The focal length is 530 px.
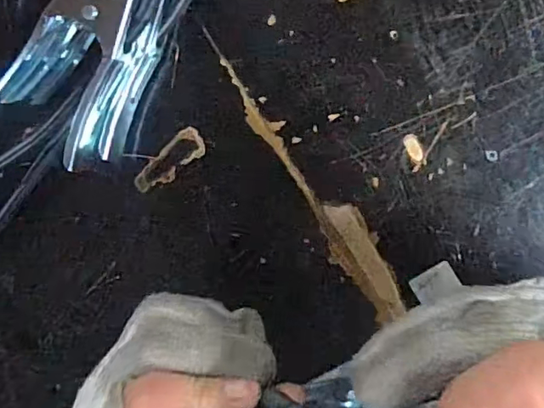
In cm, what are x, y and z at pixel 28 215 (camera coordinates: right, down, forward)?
(-17.4, 0.6, 38.2)

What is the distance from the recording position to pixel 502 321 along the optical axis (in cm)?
18.4

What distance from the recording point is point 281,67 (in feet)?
1.165

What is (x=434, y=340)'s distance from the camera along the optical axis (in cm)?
19.0

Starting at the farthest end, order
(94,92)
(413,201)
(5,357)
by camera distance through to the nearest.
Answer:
(5,357) > (413,201) > (94,92)

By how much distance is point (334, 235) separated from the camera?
369mm

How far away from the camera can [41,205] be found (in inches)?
14.98

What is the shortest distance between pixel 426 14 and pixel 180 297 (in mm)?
238

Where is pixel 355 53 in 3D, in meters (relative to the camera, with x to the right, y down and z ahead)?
(0.058, -0.104, 0.349)

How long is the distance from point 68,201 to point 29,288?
0.075 meters

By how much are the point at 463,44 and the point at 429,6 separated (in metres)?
0.034

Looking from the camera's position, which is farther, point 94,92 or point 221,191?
point 221,191

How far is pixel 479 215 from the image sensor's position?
14.04 inches

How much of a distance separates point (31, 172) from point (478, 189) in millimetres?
309

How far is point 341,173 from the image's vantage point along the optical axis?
1.190 ft

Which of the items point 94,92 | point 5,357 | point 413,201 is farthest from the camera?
point 5,357

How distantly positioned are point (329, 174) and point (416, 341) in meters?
0.184

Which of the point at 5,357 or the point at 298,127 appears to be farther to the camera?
the point at 5,357

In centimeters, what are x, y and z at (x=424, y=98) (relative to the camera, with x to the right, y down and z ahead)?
(10.3, -7.2, 34.8)

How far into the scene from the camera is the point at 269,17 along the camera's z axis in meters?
0.350

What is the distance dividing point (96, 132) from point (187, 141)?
62 millimetres

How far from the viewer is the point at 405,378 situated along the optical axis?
18.9 cm
